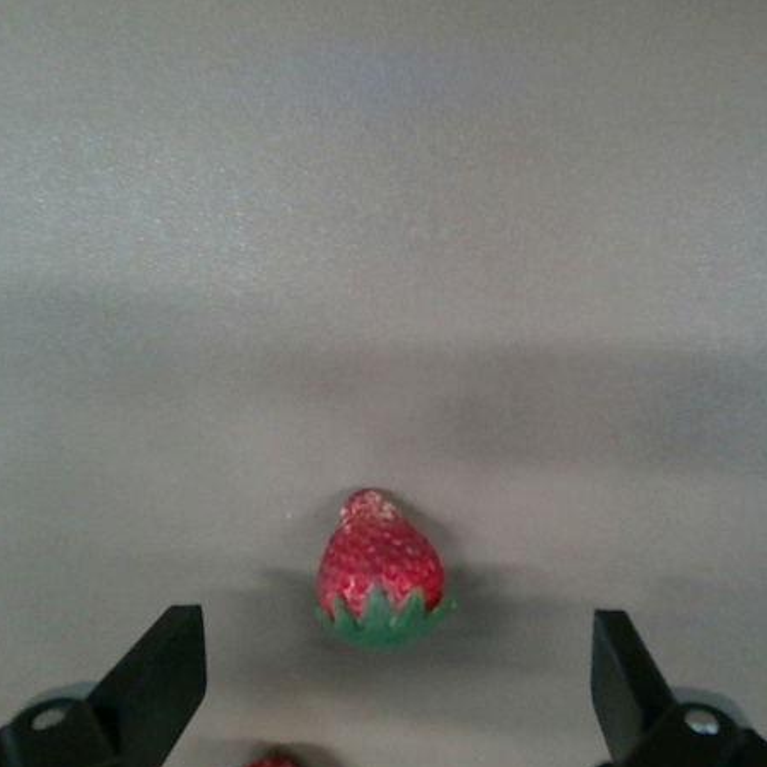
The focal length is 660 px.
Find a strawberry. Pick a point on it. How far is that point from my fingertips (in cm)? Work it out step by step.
Where the fingertips would meet: pixel (404, 624), depth: about 16.4 cm
Strawberry: pixel (381, 573), depth: about 14.9 cm
Ahead = object depth - fingertip depth = 14.9 - 16.4 = -1.5 cm
Right of the fingertips: about -0.4 cm
Down from the fingertips: about -1.7 cm
Total distance = sqrt(ahead^2 + right^2 + down^2) = sqrt((-1.5)^2 + (-0.4)^2 + (-1.7)^2) = 2.3 cm
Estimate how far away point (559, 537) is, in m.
0.170
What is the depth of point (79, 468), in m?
0.169
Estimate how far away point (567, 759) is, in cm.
17.7
